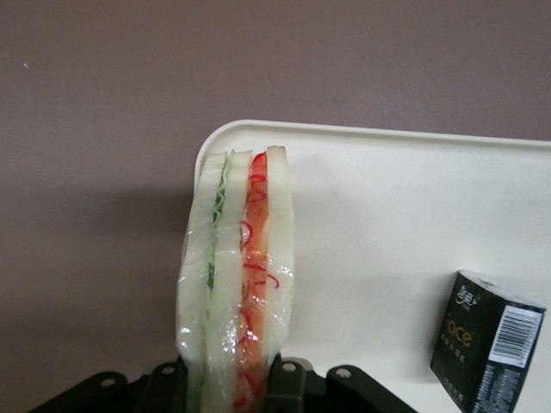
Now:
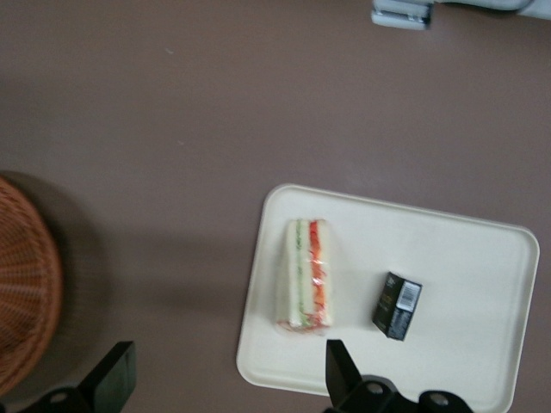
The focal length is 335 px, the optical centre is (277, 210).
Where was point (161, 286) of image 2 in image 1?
[38, 331]
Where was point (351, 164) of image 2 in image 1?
[365, 64]
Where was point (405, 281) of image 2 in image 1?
[507, 304]
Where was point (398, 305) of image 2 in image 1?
[492, 357]
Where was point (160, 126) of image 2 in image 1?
out of view
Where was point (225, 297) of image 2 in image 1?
[152, 341]
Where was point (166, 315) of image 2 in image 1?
[55, 379]
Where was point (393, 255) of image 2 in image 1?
[463, 239]
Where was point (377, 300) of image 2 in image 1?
[436, 329]
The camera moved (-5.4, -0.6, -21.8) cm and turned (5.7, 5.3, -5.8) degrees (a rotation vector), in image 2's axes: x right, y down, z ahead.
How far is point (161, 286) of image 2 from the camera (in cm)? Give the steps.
In image 1: (38, 331)
Lens distortion: small
Without the rotation = (38, 331) rotated by (-5.7, -5.3, 5.8) degrees = (-38, 352)
Shift in x = -38 − 161 = -199 px
Pixels from centre = -38 − 277 = -315 px
Depth = (focal length × move right − pixels from centre × move ahead) / shift = (335 × (-5.4) − (-315) × (-21.8)) / (-199) = (-1809 − 6867) / (-199) = -8676 / (-199) = 43.6 cm
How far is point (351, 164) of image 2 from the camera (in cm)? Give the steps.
In image 1: (365, 64)
Lens distortion: small
Without the rotation = (365, 64) rotated by (-5.7, -5.3, 5.8) degrees = (342, 112)
Shift in y = 112 − 164 = -52 px
Pixels from centre = 112 − 210 = -98 px
Depth = (focal length × move down − pixels from centre × move ahead) / shift = (335 × (-0.6) − (-98) × (-21.8)) / (-52) = (-201 − 2136.4) / (-52) = -2337.4 / (-52) = 45.0 cm
